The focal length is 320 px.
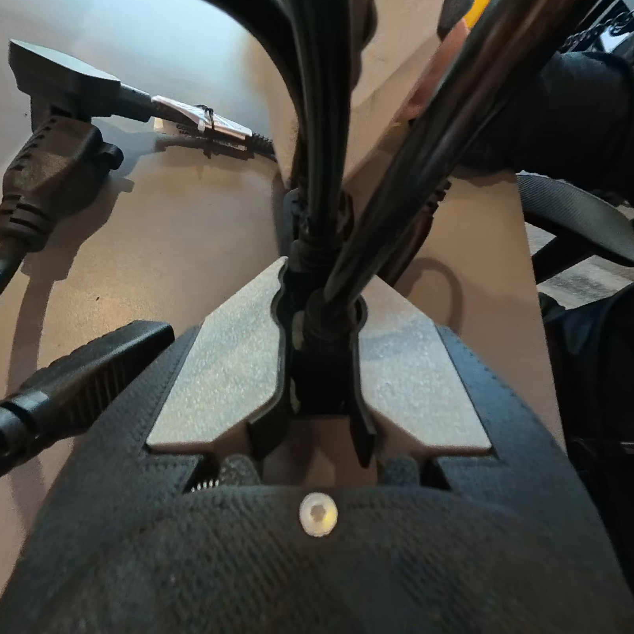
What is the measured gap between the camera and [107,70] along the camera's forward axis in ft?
0.62

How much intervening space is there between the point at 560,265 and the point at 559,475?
1.861ft

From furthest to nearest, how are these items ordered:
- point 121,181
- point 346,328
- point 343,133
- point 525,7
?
point 121,181
point 346,328
point 343,133
point 525,7

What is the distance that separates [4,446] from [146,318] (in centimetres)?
7.4

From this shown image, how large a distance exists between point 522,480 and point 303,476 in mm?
107

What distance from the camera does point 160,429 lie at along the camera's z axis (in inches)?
2.71

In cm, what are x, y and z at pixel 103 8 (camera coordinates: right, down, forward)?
(-14.7, -21.3, 20.4)

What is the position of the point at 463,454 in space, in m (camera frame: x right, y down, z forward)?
(0.029, 0.027, 0.065)

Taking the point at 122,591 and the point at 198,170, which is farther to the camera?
the point at 198,170

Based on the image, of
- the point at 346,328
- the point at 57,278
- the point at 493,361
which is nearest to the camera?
the point at 346,328

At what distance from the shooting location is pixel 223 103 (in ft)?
0.69

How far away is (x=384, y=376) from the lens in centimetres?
8.0

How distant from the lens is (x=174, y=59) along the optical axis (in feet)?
0.68

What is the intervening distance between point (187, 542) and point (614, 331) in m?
0.42

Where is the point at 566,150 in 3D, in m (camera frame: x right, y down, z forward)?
(0.219, -0.147, 0.266)

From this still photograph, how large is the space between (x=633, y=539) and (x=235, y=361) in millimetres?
376

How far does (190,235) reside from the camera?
0.17m

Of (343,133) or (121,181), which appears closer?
(343,133)

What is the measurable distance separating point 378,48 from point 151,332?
0.420 feet

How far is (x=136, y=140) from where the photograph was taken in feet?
0.59

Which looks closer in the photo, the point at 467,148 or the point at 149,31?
the point at 467,148

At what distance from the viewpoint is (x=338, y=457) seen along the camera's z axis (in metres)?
0.16

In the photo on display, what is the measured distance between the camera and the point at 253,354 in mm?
86
